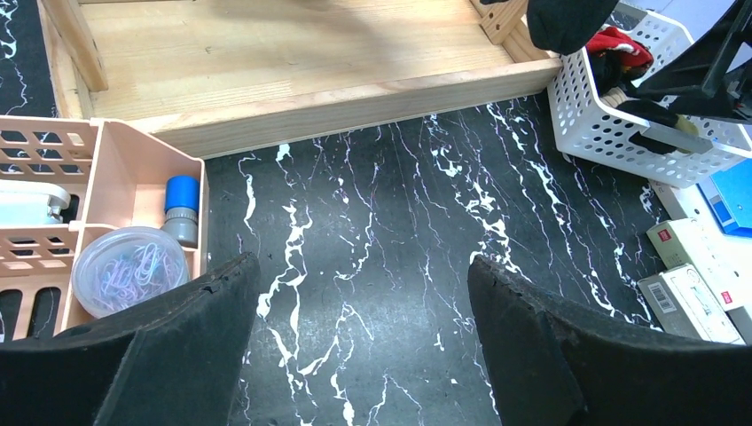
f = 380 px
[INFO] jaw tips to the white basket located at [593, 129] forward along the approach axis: 27.7 centimetres
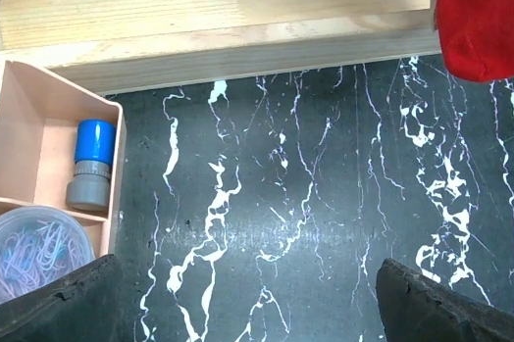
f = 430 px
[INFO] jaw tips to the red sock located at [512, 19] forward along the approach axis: 12.1 centimetres
